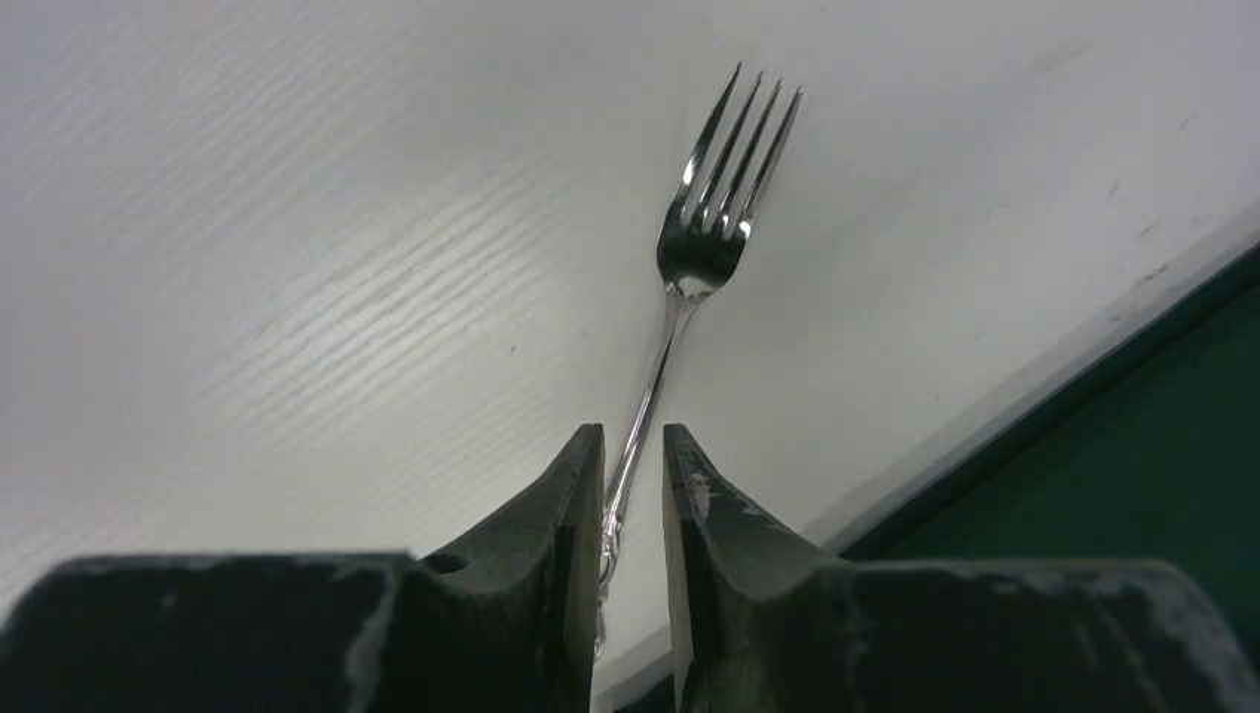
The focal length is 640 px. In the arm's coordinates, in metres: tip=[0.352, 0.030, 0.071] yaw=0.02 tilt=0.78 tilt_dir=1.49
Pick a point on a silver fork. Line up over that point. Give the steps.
Silver fork: at (706, 229)
Spot straight below the gripper: (616, 398)
Error right in the image ≈ 0.028 m
Error up in the image ≈ 0.052 m
Image right, in the arm's axes = (cos(yaw), sin(yaw)) = (cos(0.02), sin(0.02)) = (1.000, 0.020)
Image up, in the arm's axes = (-sin(yaw), cos(yaw)) = (-0.020, 1.000)
Move = error right × image right + error up × image up = 0.028 × (1.000, 0.020) + 0.052 × (-0.020, 1.000) = (0.027, 0.053) m
Goal = tip + move = (0.352, 0.030) + (0.027, 0.053) = (0.379, 0.083) m
Length of the move = √(0.027² + 0.053²) = 0.059 m
Lined up already (within 0.02 m)? 0.059 ≥ 0.02, so no
